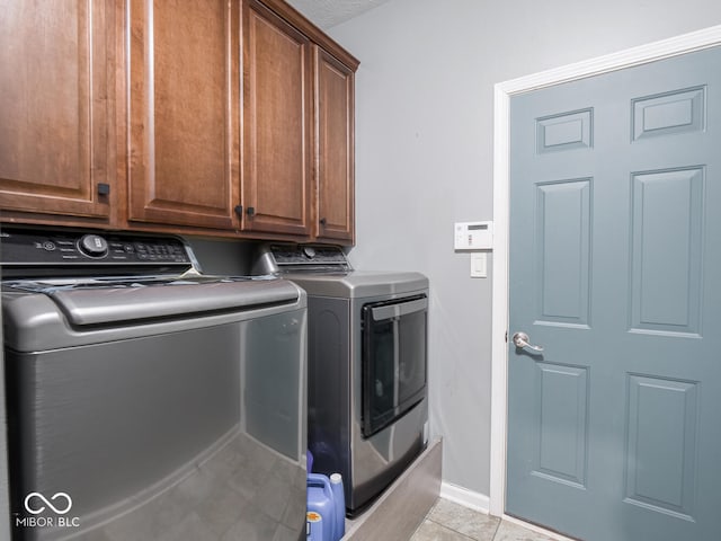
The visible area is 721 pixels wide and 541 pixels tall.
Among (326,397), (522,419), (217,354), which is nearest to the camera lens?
(217,354)

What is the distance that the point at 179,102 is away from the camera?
4.43 feet

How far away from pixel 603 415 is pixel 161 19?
2.34 metres

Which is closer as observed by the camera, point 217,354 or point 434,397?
point 217,354

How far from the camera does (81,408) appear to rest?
0.68 m

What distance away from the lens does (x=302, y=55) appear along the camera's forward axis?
6.22ft

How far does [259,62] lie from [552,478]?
2339mm

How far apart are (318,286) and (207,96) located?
86 centimetres

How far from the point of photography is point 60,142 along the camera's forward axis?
3.53 ft

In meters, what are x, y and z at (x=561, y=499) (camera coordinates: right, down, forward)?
(0.94, 1.07, 1.73)

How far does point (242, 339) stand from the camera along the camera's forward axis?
1.00 m

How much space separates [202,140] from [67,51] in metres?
0.45

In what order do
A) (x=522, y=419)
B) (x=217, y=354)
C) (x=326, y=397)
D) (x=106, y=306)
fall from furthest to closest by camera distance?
(x=522, y=419) > (x=326, y=397) > (x=217, y=354) > (x=106, y=306)

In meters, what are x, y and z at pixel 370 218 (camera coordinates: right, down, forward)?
(0.06, -0.32, 2.29)

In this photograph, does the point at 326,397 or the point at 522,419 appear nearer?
the point at 326,397

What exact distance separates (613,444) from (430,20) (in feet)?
7.48

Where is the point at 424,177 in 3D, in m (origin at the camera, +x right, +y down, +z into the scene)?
(0.36, -0.52, 2.09)

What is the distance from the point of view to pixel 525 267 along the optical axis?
1.80m

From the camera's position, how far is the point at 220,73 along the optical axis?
1495 mm

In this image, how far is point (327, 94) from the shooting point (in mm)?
2080

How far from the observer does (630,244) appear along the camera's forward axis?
1571mm

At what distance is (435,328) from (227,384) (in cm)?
135
